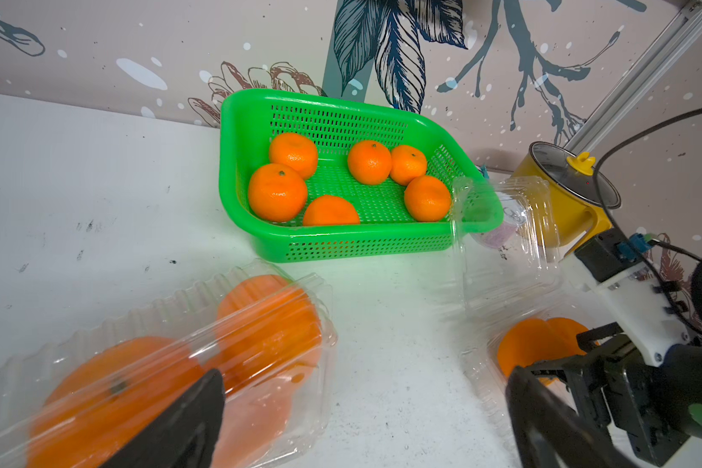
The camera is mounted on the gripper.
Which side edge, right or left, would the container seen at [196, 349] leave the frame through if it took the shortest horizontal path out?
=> left
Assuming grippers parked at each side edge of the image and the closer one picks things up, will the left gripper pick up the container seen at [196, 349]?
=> yes
